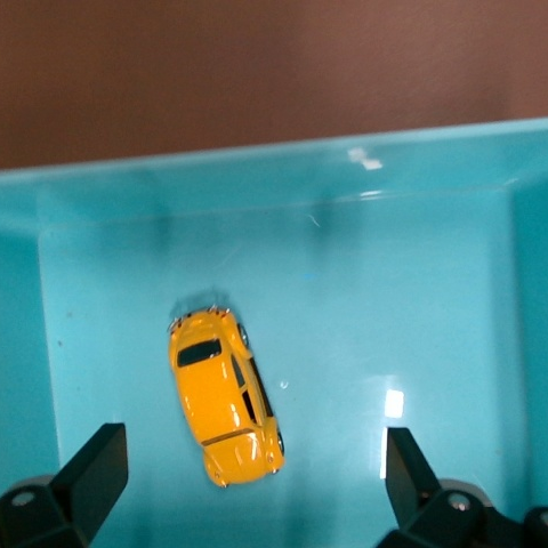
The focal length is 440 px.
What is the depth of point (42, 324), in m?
0.281
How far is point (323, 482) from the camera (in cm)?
27.8
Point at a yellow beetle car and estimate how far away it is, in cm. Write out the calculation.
Position in the image: (226, 408)
Edge pixels: (193, 311), (252, 479)
Apparent size = √((252 - 193)² + (479 - 311)²) = 178 px
Actual size ≈ 10.5 cm
Depth = focal length · actual size / apparent size = 440 · 10.5 / 178 = 26.0 cm
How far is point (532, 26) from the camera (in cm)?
26.1
